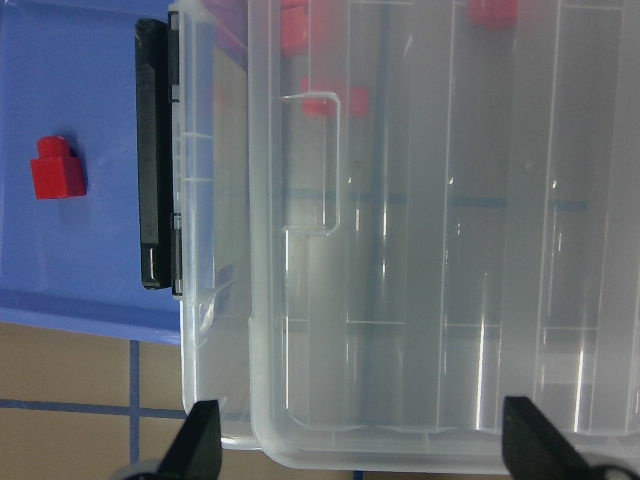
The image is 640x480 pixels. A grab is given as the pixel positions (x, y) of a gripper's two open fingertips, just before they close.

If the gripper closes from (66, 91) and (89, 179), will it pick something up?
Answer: No

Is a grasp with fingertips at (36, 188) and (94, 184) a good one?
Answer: Yes

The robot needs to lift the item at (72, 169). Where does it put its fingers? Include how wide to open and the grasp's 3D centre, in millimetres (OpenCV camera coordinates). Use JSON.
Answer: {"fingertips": [[26, 174], [98, 163]], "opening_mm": 73, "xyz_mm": [-250, -70, 444]}

